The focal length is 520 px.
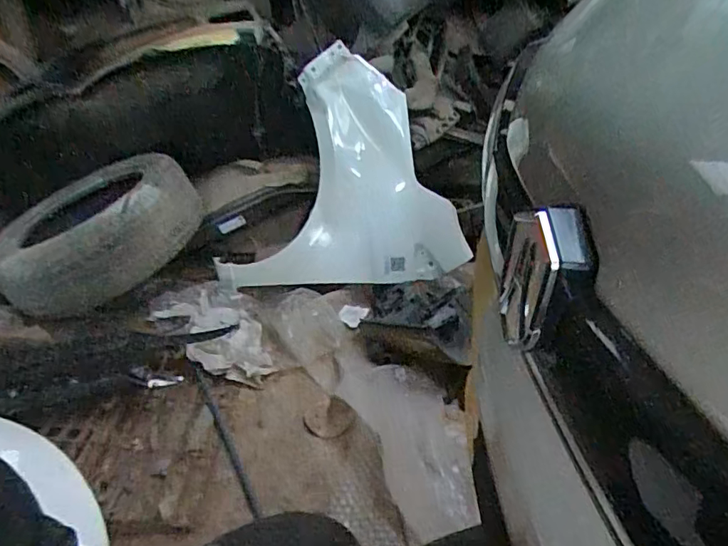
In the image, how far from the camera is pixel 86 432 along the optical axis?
1.195 metres

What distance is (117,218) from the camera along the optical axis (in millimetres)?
1571

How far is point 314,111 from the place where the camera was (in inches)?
69.90

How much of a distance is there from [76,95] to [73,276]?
112.3cm

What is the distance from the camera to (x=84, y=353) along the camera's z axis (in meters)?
1.311

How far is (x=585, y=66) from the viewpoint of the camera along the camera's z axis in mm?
463

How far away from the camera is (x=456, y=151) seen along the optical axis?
2.012 metres

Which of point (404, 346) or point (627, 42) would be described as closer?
point (627, 42)

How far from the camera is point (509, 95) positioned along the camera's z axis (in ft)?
1.549

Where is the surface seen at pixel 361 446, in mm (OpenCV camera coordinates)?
(-5, 381, 1152)

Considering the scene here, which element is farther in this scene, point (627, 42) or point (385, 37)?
point (385, 37)

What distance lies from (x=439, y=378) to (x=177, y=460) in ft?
2.139

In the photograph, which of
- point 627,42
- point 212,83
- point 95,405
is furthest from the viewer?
point 212,83

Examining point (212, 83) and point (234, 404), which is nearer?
point (234, 404)

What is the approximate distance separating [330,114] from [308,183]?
0.863ft

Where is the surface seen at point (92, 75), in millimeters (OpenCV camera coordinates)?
(-1134, -822, 2188)

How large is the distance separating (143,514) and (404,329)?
0.721m

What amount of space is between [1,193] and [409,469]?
2.123 metres

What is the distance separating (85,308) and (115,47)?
1196mm

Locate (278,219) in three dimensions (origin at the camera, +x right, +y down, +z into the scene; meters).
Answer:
(-0.324, -0.203, 1.977)

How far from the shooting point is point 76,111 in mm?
2267

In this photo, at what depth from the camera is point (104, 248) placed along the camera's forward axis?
154.0 centimetres

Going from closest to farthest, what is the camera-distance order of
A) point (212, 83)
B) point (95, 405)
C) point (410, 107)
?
point (95, 405) → point (410, 107) → point (212, 83)
